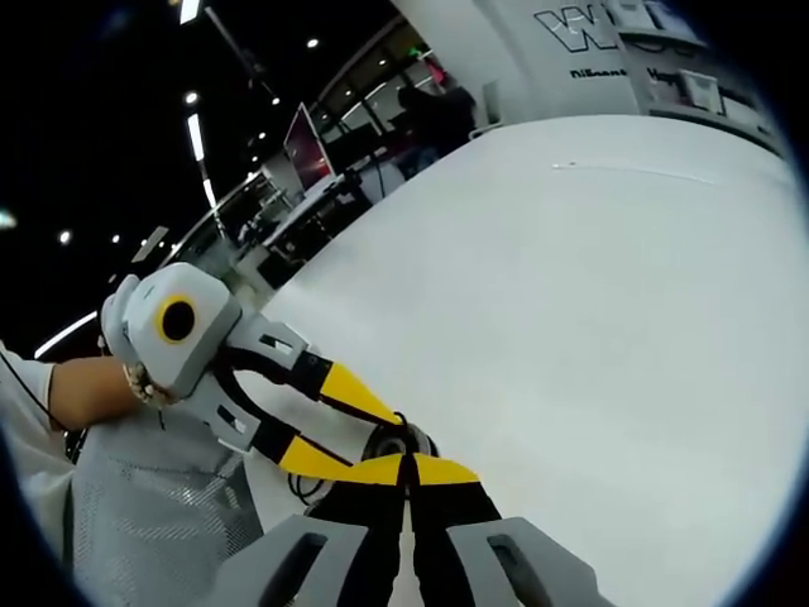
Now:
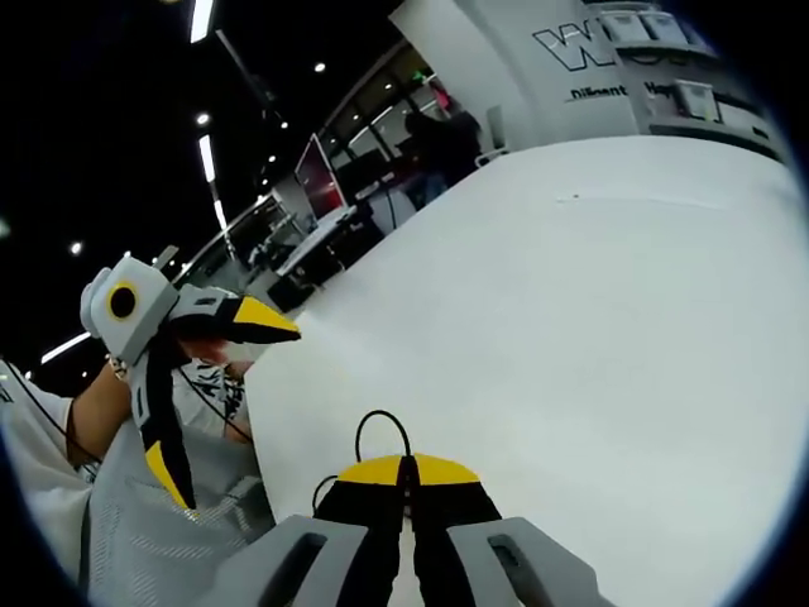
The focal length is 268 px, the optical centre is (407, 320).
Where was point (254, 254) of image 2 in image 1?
[244, 231]
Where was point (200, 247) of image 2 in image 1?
[190, 227]
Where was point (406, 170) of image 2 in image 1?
[399, 144]
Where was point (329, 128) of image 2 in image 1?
[321, 103]
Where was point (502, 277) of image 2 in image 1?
[497, 245]
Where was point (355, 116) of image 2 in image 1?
[348, 92]
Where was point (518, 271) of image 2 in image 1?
[515, 239]
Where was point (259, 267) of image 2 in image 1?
[249, 244]
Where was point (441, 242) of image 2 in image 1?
[433, 210]
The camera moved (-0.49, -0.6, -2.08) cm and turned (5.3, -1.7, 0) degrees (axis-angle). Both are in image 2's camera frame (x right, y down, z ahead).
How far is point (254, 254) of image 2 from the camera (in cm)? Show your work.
In image 1: (244, 231)
Lens distortion: too large to triangulate
Depth ≈ 304.7 cm
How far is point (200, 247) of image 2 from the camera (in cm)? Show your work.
In image 1: (190, 227)
Lens distortion: too large to triangulate
Depth ≈ 351.8 cm
